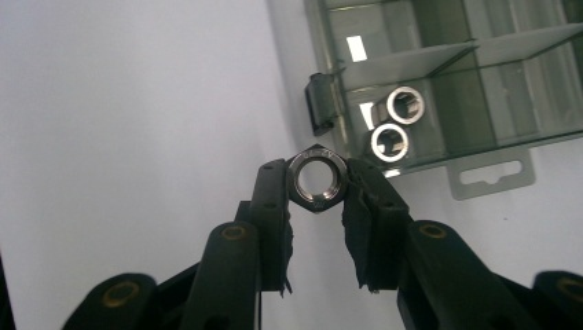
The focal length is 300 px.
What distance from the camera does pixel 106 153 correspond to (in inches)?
6.17

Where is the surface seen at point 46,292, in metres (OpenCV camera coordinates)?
(-0.125, 0.065, 0.151)

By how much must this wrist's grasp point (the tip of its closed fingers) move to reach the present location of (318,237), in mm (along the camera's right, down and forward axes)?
(6, 33, 52)

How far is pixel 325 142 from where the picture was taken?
6.56 inches

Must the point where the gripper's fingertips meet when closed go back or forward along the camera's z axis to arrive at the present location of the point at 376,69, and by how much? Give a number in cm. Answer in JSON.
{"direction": "forward", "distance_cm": 2.7}

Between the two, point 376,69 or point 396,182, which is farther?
point 396,182

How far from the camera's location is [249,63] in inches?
6.52

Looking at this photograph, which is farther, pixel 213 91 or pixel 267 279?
pixel 213 91

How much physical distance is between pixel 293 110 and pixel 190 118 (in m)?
0.056

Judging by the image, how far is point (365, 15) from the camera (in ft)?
0.563

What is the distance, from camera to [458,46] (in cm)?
13.2

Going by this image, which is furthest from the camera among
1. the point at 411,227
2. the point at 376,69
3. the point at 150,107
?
the point at 150,107

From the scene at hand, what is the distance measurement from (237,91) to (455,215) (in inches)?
5.64

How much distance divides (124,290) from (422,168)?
0.399 feet

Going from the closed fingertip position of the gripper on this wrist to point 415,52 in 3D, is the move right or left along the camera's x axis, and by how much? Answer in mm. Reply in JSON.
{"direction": "right", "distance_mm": 46}

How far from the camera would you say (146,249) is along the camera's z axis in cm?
15.6

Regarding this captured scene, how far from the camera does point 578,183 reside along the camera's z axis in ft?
0.591

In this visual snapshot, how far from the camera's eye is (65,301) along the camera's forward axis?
5.97 inches

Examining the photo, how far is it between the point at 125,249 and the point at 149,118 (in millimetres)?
70

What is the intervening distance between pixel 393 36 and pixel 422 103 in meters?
0.043

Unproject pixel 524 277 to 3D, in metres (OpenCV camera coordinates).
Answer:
(0.137, 0.066, 0.174)

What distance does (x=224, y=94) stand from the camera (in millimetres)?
163

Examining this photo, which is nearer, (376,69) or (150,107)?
(376,69)

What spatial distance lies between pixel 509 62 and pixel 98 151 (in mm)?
240

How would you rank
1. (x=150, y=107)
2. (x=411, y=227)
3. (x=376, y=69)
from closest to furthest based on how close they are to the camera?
(x=411, y=227) < (x=376, y=69) < (x=150, y=107)

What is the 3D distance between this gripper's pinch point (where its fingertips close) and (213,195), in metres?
0.070

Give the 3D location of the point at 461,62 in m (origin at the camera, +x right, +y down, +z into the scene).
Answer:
(0.082, -0.049, 0.143)
